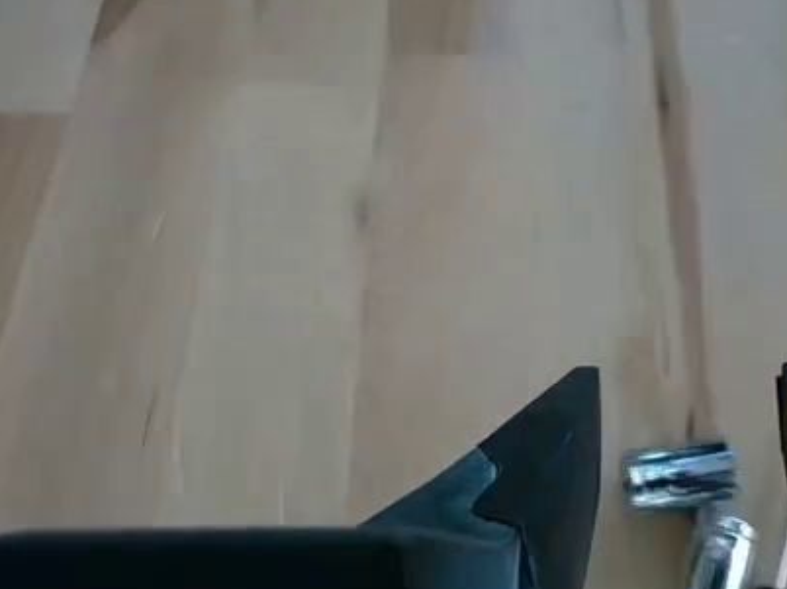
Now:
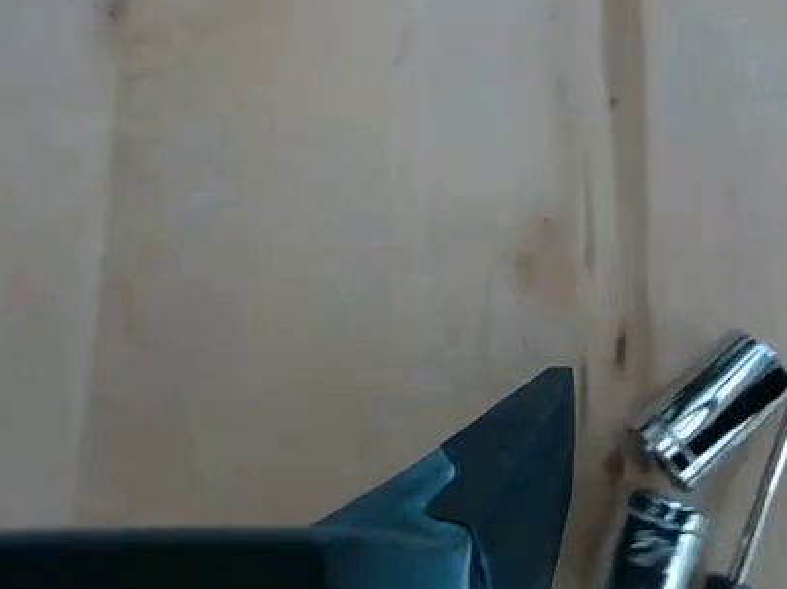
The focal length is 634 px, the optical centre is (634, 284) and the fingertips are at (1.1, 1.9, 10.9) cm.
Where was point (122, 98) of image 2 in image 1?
[369, 269]
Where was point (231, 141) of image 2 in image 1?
[435, 294]
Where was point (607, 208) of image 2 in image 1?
[676, 331]
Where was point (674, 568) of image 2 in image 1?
[734, 560]
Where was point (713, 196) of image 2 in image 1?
[752, 320]
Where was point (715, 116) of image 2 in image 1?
[750, 263]
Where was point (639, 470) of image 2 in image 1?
[706, 513]
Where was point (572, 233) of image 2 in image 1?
[653, 350]
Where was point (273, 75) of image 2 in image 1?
[459, 249]
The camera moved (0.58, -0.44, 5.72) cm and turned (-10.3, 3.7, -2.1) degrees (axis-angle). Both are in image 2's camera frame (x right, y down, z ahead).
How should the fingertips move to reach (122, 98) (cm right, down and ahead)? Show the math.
Match in image 1: (369, 269)
Lens distortion: small
With the camera's turn undone = (369, 269) rotated by (10.3, -3.7, 2.1) degrees = (316, 140)
Shift in x = 316 − 122 = 194 px
Pixels from centre = 316 − 634 = -318 px
Depth = (focal length × move right − pixels from centre × move ahead) ÷ shift = (634 × 0.58 − (-318) × 5.72) ÷ 194 = (367.72 − (-1818.96)) ÷ 194 = 2186.68 ÷ 194 = 11.3 cm
Right of the camera ≈ -9.3 cm
Down from the camera ≈ -3.4 cm
Offset = (right, down, depth) − fingertips = (-9.3, -3.4, 11.3) − (1.1, 1.9, 10.9) = (-10.4, -5.3, 0.4) cm
Between the fingers? no
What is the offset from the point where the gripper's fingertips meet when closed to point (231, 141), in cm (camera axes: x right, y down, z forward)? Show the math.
Match in image 1: (435, 294)
Lens distortion: small
With the camera's turn undone = (435, 294) rotated by (10.3, -3.7, 2.1) degrees = (388, 170)
Shift in x = 388 − 231 = 157 px
Pixels from centre = 388 − 634 = -246 px
Depth = (focal length × move right − pixels from centre × move ahead) ÷ shift = (634 × 0.58 − (-246) × 5.72) ÷ 157 = (367.72 − (-1407.12)) ÷ 157 = 1774.84 ÷ 157 = 11.3 cm
Right of the camera = (x − centre x) × depth ÷ focal length = (231 − 634) × 11.3 ÷ 634 = -7.2 cm
Down from the camera = (y − centre y) × depth ÷ focal length = (141 − 284) × 11.3 ÷ 634 = -2.5 cm
Offset = (right, down, depth) − fingertips = (-7.2, -2.5, 11.3) − (1.1, 1.9, 10.9) = (-8.3, -4.4, 0.4) cm
Between the fingers? no
